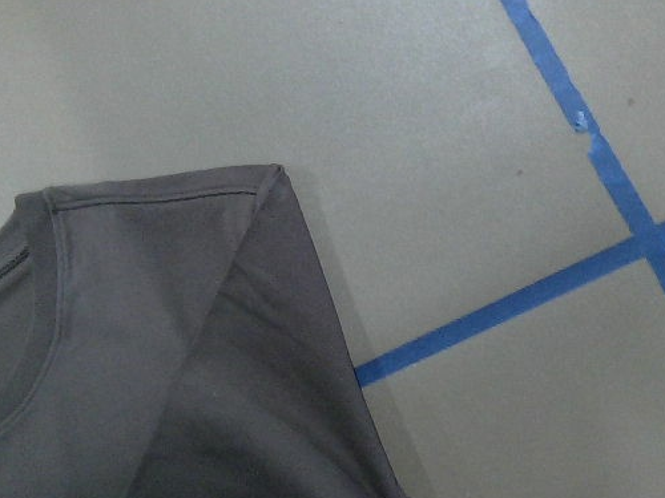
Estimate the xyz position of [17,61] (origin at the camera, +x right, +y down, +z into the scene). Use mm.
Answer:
(-187, -111, 370)

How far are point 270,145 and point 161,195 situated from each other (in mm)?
67

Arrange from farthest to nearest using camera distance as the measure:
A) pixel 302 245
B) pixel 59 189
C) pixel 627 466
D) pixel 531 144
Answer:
pixel 59 189
pixel 302 245
pixel 531 144
pixel 627 466

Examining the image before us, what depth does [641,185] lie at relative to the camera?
0.264 m

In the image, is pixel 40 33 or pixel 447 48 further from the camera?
pixel 40 33

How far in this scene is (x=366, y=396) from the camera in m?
0.288

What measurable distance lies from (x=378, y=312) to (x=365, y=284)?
1.5cm

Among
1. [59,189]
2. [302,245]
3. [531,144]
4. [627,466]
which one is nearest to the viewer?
[627,466]

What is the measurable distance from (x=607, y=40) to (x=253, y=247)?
18.9cm

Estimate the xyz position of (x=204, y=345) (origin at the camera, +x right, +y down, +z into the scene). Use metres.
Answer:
(-0.066, 0.050, 0.313)

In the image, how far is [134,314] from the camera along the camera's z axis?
12.89 inches

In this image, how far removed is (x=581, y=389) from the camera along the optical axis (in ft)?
0.857

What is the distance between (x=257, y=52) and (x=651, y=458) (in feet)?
0.872

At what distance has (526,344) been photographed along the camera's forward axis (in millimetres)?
270

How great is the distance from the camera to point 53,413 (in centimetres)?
33.4

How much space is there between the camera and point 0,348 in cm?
35.0

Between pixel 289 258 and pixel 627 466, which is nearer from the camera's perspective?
pixel 627 466

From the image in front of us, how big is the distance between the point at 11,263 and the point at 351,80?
0.725ft

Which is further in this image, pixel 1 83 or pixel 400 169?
pixel 1 83

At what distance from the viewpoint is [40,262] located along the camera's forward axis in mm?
350

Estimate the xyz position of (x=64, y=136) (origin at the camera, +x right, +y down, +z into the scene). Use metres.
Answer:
(-0.153, -0.064, 0.354)

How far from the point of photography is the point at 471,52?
0.960 ft

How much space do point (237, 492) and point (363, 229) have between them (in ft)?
0.470
